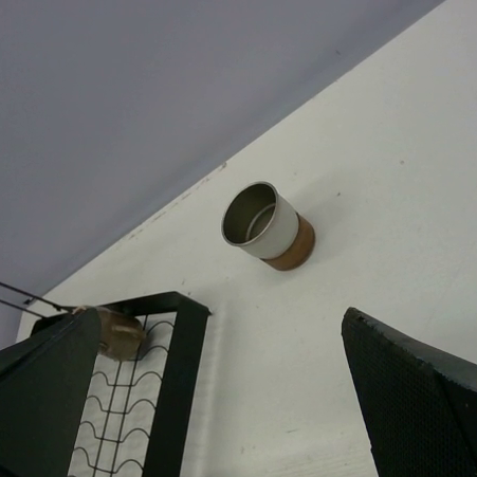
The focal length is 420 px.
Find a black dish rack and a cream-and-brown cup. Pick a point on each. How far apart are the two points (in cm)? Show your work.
Black dish rack: pixel (127, 452), depth: about 51.0 cm
Cream-and-brown cup: pixel (280, 245), depth: about 44.4 cm
Gap in the image plane: about 30.9 cm
Depth gap = 51.0 - 44.4 = 6.6 cm
Straight-line distance = sqrt(gap in the image plane^2 + depth gap^2) = sqrt(30.9^2 + 6.6^2) = 31.6 cm
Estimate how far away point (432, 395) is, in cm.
8.5
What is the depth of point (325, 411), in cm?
38.5
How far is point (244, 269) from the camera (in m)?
0.537
